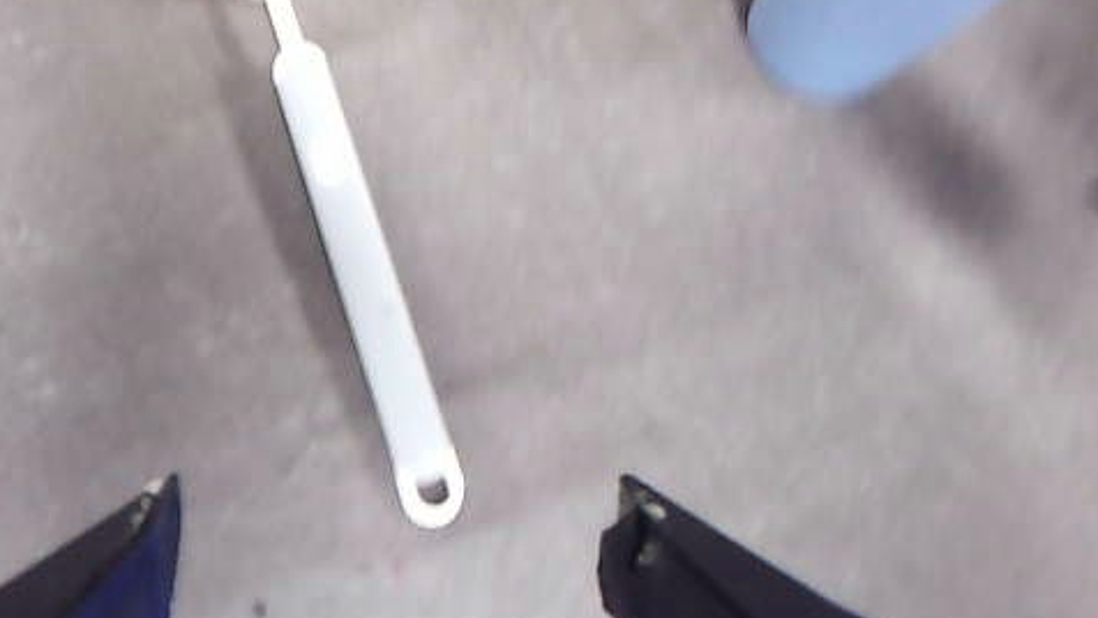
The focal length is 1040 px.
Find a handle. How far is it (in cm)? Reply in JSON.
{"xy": [423, 457], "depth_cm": 32.7}
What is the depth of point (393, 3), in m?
0.39
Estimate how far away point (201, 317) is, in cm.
34.3
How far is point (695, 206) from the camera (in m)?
0.37
